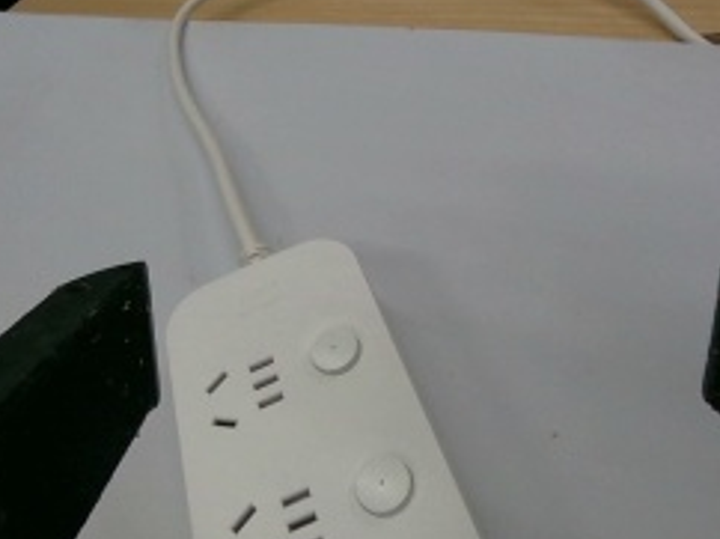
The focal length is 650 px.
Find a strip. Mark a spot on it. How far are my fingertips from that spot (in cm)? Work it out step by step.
Where the fingertips would meet: pixel (425, 257), depth: about 11.2 cm
Strip: pixel (319, 418), depth: about 17.3 cm
Ahead = object depth - fingertip depth = 17.3 - 11.2 = 6.1 cm
Right of the fingertips: about -2.3 cm
Down from the fingertips: about 4.7 cm
Distance = sqrt(ahead^2 + right^2 + down^2) = sqrt(6.1^2 + (-2.3)^2 + 4.7^2) = 8.0 cm
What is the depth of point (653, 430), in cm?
18.2
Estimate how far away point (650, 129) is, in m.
0.25
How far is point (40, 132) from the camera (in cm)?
35.8
